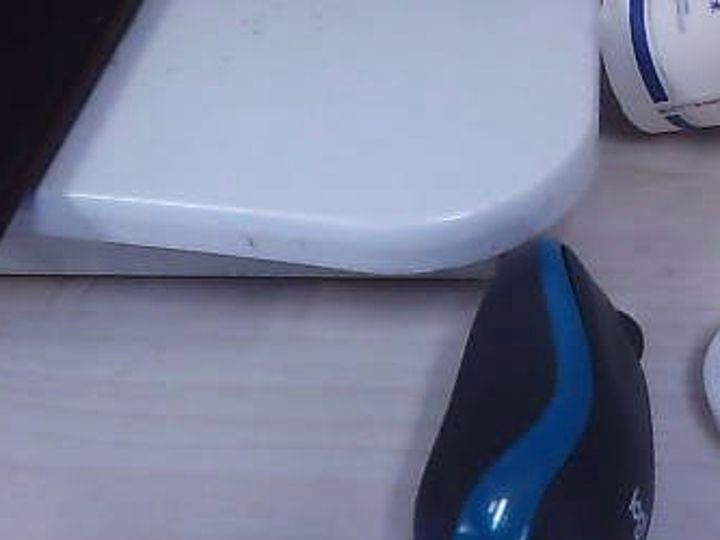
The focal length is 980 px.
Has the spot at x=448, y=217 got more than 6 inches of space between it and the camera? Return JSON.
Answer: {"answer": true}
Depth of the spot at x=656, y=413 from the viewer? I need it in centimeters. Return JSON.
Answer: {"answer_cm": 26.0}
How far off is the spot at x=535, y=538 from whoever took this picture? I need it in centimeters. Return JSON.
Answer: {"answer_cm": 18.6}
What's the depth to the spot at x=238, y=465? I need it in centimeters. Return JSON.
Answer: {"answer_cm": 27.0}
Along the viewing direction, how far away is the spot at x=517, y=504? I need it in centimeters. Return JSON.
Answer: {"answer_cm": 18.6}
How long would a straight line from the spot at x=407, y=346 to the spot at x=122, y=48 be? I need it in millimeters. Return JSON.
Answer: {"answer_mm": 139}
